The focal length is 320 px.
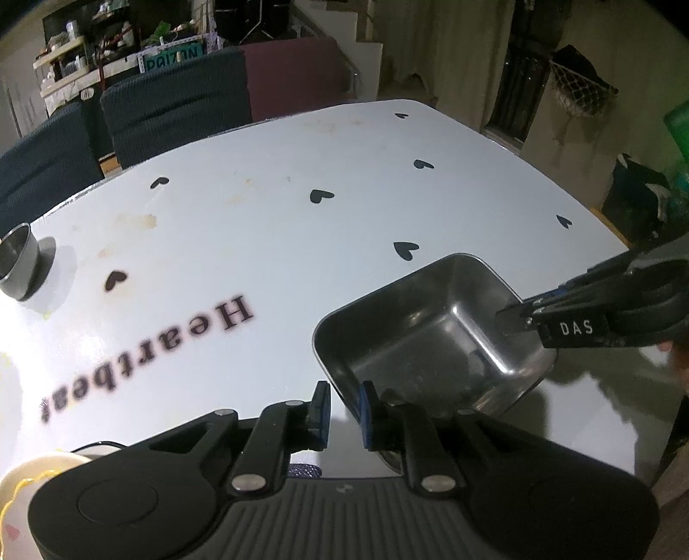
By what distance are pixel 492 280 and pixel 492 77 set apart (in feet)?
8.865

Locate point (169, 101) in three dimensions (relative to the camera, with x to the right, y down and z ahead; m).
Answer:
(-0.427, -0.526, 0.574)

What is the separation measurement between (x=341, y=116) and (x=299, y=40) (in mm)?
1475

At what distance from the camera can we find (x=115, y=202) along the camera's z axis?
1.099 feet

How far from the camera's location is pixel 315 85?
5.196ft

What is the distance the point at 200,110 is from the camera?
0.645 meters

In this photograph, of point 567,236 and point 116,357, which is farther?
point 567,236

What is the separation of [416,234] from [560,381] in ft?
0.636

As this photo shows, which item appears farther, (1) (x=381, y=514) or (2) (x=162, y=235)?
(2) (x=162, y=235)

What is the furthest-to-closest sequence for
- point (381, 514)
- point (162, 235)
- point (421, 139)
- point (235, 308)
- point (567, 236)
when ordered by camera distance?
1. point (421, 139)
2. point (567, 236)
3. point (162, 235)
4. point (235, 308)
5. point (381, 514)

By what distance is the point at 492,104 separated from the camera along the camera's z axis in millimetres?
2001

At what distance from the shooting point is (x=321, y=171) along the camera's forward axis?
1.201ft

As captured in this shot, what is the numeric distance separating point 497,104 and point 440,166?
249.2cm

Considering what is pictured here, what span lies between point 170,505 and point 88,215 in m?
0.451

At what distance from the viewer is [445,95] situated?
2.274m

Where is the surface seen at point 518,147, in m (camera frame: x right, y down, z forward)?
(1.405, -1.350, 2.062)

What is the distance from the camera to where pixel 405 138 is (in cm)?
43.6

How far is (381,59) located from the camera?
1.796 m

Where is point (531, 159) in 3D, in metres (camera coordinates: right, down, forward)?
(1.417, -1.177, 1.922)

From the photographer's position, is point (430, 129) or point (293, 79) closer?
point (430, 129)

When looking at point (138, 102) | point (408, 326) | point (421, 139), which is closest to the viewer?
point (408, 326)

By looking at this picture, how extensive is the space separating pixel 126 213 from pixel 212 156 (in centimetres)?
14.9

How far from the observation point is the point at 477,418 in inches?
3.39
